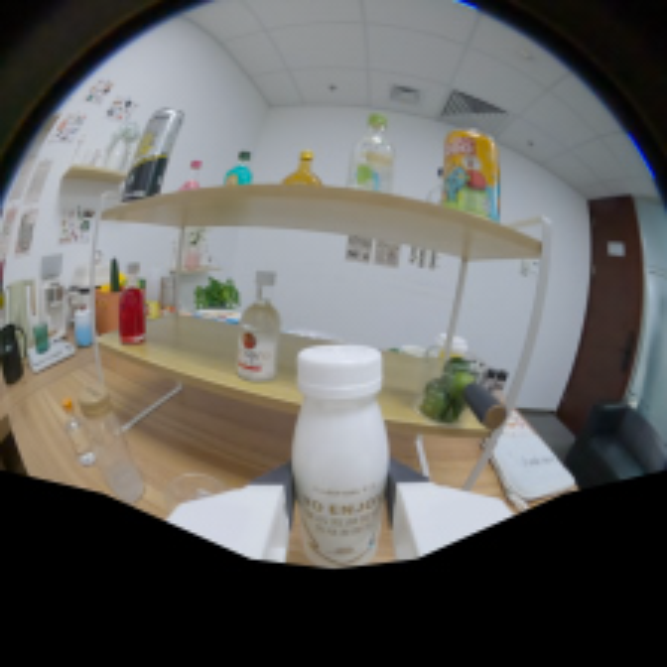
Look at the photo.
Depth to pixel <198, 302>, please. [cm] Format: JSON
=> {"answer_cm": 136.5}
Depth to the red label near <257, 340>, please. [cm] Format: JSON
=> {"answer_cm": 21.6}
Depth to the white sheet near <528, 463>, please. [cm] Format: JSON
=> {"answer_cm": 32.2}
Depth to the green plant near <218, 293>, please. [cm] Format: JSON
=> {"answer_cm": 138.7}
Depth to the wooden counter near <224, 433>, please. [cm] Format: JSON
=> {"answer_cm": 37.2}
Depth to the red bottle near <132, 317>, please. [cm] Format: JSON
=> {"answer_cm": 23.9}
